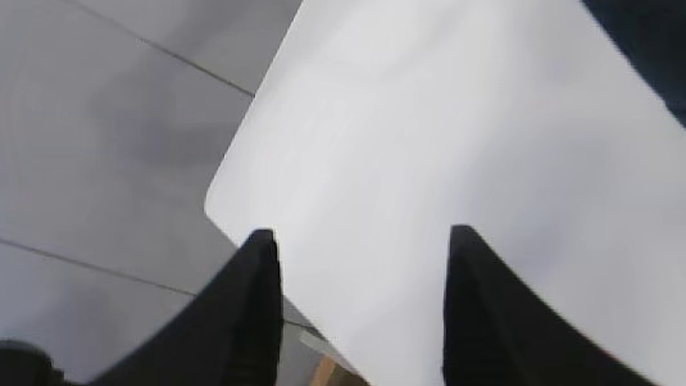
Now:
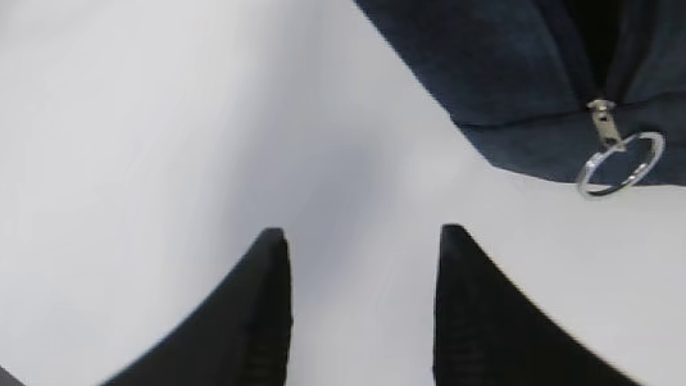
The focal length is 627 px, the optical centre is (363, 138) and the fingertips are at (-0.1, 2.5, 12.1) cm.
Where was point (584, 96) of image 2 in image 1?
out of view
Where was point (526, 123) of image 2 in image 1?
out of view
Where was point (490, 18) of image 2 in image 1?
out of view
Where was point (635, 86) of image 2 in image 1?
out of view
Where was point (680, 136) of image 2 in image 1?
out of view
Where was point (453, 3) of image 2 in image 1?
[661, 5]
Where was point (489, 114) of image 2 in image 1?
out of view
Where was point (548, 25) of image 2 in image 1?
out of view
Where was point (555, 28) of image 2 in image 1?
out of view
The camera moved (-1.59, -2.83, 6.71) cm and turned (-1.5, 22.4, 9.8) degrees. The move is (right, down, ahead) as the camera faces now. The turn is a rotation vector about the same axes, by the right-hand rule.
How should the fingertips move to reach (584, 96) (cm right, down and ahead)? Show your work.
Match in image 1: out of view, so can't triangulate
Depth: about 17.2 cm
Right of the camera = (x - centre x) * depth / focal length = (584 - 363) * 17.2 / 627 = 6.1 cm
Down from the camera = (y - centre y) * depth / focal length = (96 - 138) * 17.2 / 627 = -1.2 cm
From the fingertips = (right, down, depth) - fingertips = (6.1, -1.2, 17.2) - (-0.1, 2.5, 12.1) = (6.2, -3.7, 5.1) cm
Is that point where the fingertips would close? no
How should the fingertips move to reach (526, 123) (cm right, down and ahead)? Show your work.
Match in image 1: out of view, so can't triangulate
Depth: about 19.4 cm
Right of the camera = (x - centre x) * depth / focal length = (526 - 363) * 19.4 / 627 = 5.0 cm
Down from the camera = (y - centre y) * depth / focal length = (123 - 138) * 19.4 / 627 = -0.5 cm
From the fingertips = (right, down, depth) - fingertips = (5.0, -0.5, 19.4) - (-0.1, 2.5, 12.1) = (5.1, -3.0, 7.3) cm
Is that point where the fingertips would close? no
